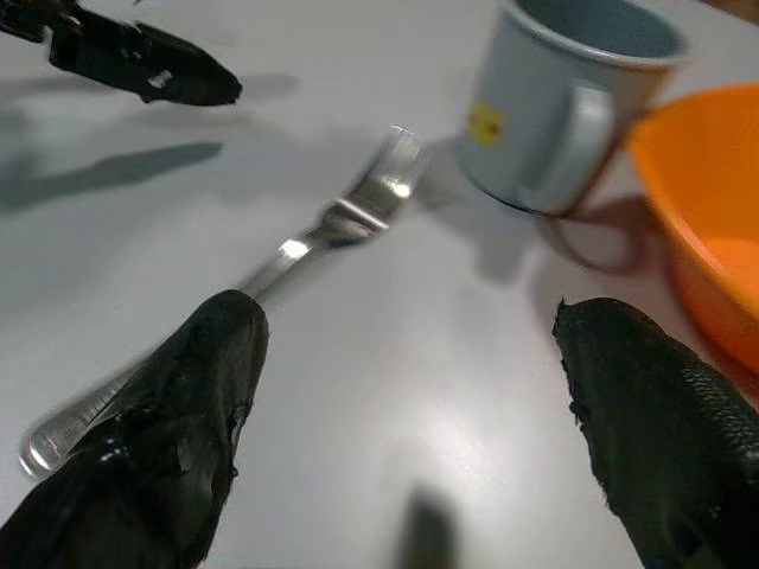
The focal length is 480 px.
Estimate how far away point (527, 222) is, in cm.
21.5
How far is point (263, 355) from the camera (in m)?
0.10
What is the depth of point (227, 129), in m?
0.23
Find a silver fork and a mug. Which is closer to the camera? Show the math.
Silver fork: at (362, 213), depth ~ 20.5 cm
Mug: at (573, 70), depth ~ 16.6 cm
Comparison: 16.6 < 20.5
Closer to the camera: mug
